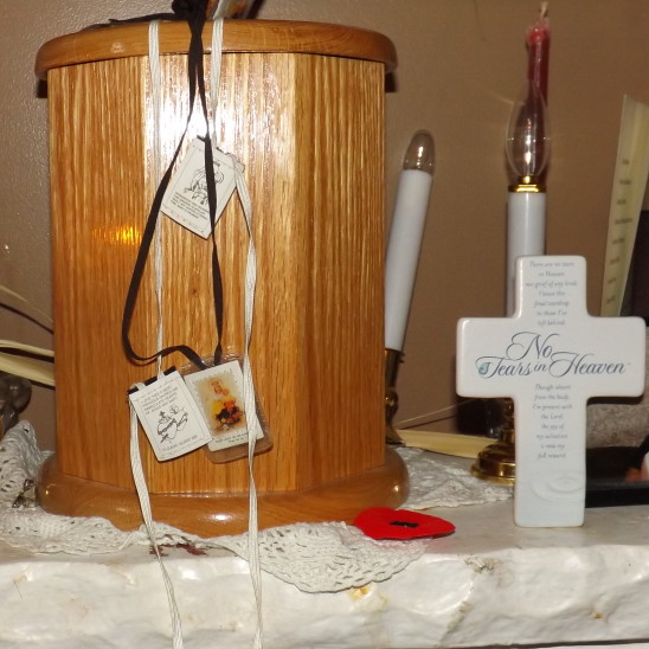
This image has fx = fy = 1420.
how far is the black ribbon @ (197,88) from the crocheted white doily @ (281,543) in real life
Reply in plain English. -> About 24.8 centimetres.
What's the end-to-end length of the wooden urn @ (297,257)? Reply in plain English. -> Best guess, 28.1 centimetres.
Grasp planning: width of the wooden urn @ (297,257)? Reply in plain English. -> Around 18.2 centimetres, I'd say.
